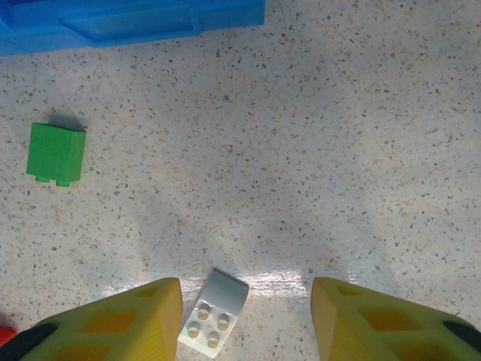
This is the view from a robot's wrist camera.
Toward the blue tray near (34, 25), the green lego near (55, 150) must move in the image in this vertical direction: up.
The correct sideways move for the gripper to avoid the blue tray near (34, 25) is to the right.
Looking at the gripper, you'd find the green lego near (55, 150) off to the left in this shot.
